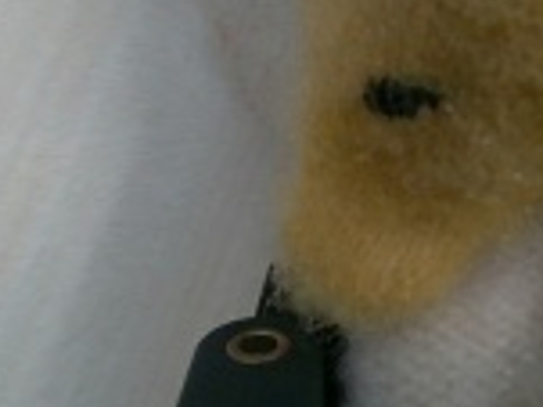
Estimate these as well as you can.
the spot at pixel [429, 138] vs the spot at pixel [16, 214] closest: The spot at pixel [429, 138]
distance between the spot at pixel [253, 196] and the spot at pixel [16, 214]: 3.8 cm
the spot at pixel [253, 196] depth (from camera): 13.1 cm
